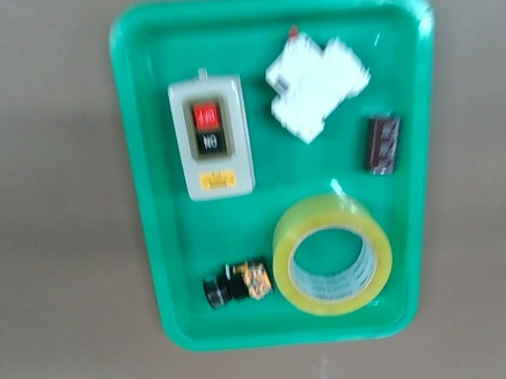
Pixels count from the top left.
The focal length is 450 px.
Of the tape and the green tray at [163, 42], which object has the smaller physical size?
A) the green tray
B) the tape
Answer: B
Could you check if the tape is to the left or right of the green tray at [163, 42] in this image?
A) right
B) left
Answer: A
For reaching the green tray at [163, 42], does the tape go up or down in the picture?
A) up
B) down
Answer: A
